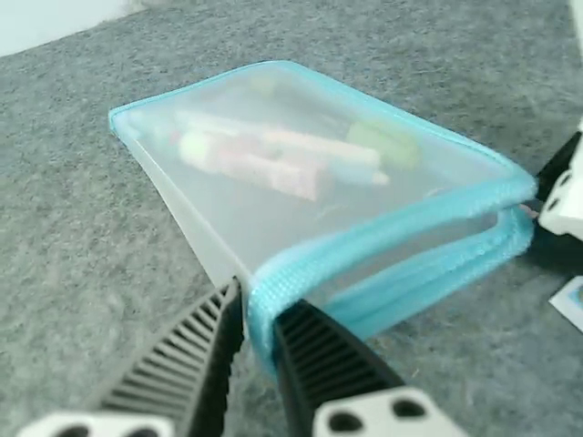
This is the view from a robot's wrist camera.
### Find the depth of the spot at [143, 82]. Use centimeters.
30 cm

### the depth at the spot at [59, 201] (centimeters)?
24 cm

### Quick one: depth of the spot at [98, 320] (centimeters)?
19 cm

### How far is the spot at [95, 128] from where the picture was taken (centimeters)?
27 cm

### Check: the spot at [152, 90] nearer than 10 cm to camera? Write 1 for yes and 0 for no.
0

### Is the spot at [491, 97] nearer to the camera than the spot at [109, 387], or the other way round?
the spot at [109, 387]

